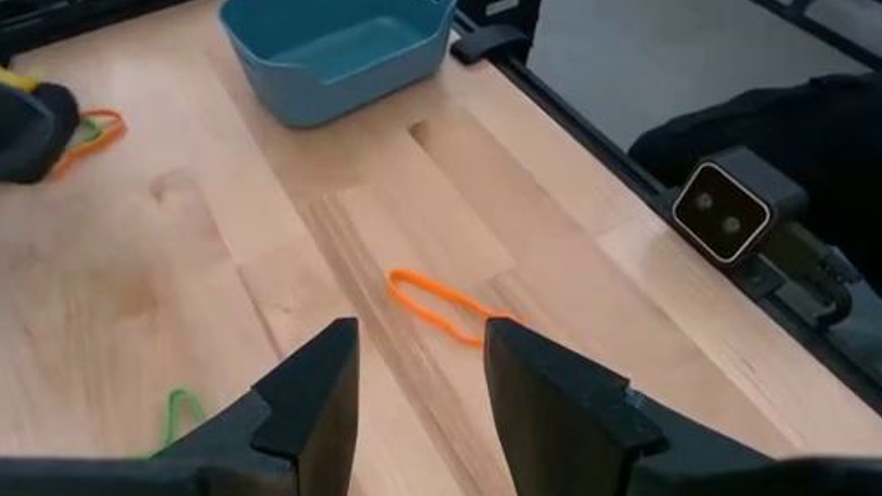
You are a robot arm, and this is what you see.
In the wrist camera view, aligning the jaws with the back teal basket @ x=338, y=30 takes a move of 2 inches to the left and 3 inches up.
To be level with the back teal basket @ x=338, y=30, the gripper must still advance 15 inches.
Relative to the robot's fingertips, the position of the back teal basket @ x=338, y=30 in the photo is higher.
